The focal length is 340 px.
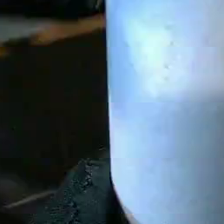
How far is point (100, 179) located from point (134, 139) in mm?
17

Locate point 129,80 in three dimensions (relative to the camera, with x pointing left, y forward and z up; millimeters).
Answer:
(-4, 68, 6)

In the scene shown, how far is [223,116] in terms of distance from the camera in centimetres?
6.1

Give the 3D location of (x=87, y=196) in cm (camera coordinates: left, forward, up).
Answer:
(0.5, 7.6, -1.9)

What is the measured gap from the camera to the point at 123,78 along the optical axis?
6.9 centimetres

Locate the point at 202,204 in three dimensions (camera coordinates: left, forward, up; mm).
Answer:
(-18, 66, -19)

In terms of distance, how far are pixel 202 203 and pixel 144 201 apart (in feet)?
0.040

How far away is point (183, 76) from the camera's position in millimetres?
61

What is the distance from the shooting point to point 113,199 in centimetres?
7.9

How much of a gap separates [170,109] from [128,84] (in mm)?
10

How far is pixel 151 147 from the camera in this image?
67 mm

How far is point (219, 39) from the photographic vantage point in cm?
5.8

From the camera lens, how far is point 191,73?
2.36 inches

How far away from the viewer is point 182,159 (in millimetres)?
64

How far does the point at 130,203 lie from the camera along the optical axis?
0.243 ft

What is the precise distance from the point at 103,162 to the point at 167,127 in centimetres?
2.7

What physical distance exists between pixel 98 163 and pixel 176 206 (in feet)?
0.084
